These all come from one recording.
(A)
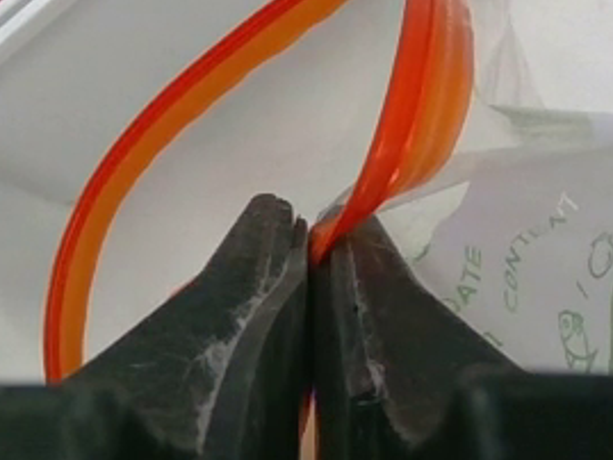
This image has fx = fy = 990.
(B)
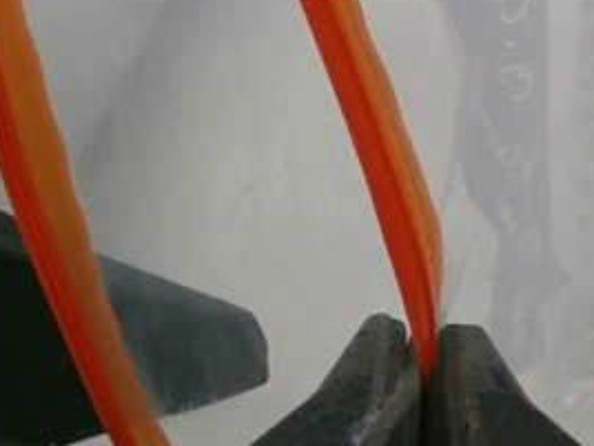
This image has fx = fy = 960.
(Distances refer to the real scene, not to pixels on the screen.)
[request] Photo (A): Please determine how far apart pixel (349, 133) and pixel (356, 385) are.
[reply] Around 15.5 in.
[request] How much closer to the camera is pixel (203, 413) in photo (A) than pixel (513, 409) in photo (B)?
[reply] 1.3 in.
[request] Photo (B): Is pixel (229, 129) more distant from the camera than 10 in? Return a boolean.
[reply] True
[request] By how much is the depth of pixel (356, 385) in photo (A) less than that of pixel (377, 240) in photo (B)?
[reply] 13.2 in.
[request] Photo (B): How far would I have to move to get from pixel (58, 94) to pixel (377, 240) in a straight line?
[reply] Around 6.3 in.
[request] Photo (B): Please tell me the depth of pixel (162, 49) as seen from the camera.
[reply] Around 19.7 in.
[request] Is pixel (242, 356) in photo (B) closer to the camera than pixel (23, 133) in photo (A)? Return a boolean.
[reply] True
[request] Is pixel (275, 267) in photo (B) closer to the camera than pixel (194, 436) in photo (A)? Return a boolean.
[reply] False
